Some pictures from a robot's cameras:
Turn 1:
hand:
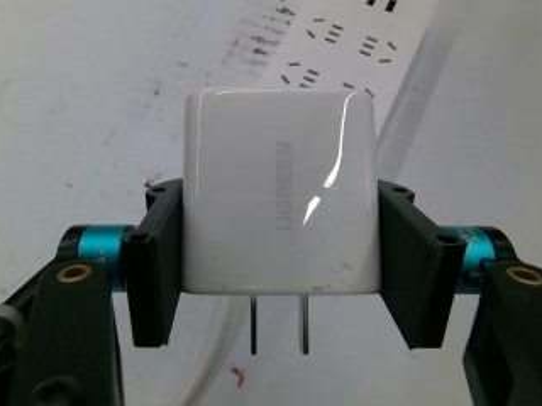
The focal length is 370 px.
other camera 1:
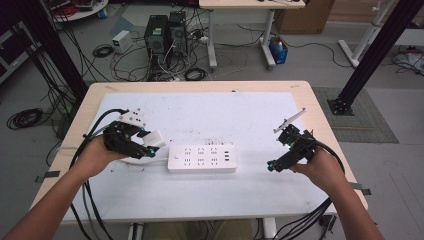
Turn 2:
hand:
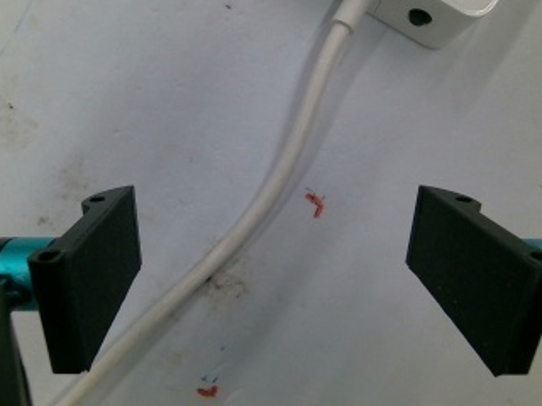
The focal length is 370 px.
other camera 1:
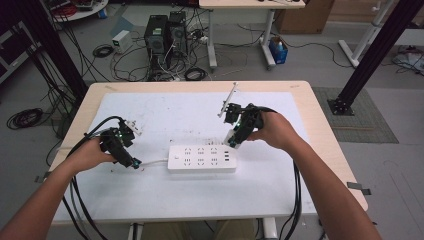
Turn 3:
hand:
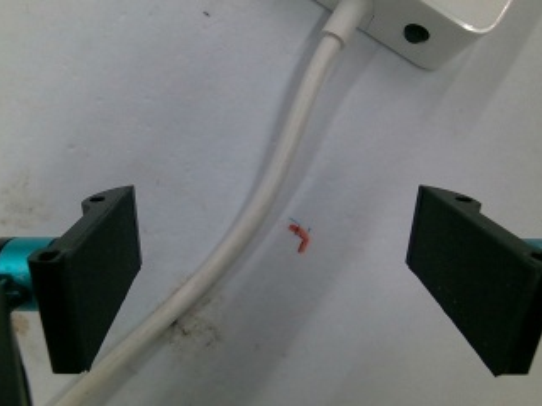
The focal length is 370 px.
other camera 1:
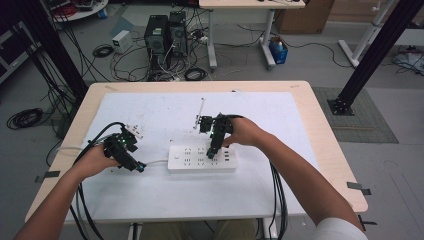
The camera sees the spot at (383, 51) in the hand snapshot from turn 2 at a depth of 6.4 inches.
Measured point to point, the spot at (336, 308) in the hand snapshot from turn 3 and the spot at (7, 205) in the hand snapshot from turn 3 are 5.1 inches apart.
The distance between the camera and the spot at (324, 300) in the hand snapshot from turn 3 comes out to 5.6 inches.
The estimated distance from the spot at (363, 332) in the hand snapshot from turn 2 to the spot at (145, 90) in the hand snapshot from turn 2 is 5.6 inches.
